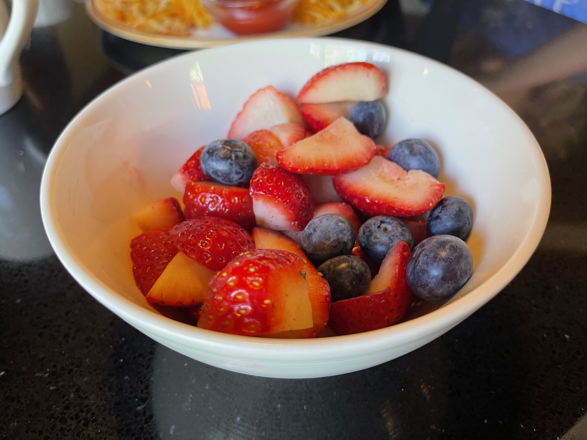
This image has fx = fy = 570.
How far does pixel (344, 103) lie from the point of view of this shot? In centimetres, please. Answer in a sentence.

I'd say 21.8 cm.

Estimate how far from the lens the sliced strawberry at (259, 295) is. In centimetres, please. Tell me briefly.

Maybe 13.9 cm.

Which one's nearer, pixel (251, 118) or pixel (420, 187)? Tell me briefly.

pixel (420, 187)

